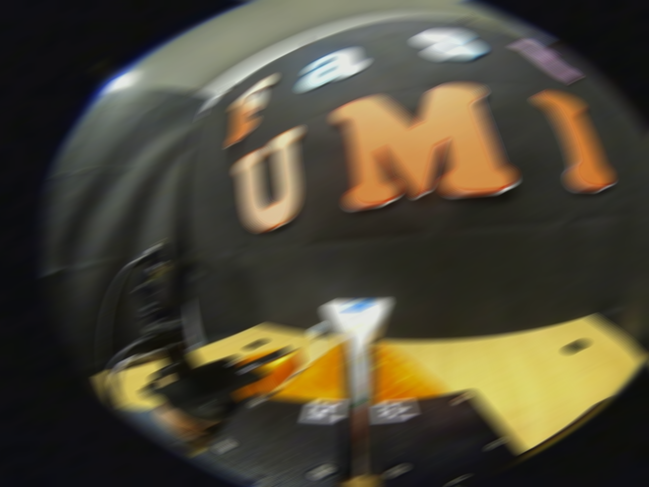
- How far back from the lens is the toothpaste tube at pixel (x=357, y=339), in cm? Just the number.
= 13.4
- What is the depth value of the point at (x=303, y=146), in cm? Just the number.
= 53.5
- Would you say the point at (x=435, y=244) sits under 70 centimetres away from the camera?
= yes
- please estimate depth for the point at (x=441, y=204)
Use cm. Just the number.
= 37.5
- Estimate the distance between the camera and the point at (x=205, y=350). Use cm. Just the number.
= 52.2
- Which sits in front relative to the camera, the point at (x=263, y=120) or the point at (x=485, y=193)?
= point at (x=485, y=193)
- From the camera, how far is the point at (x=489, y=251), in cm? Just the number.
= 33.7
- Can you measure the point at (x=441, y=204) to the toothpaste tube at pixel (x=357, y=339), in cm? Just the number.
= 35.8
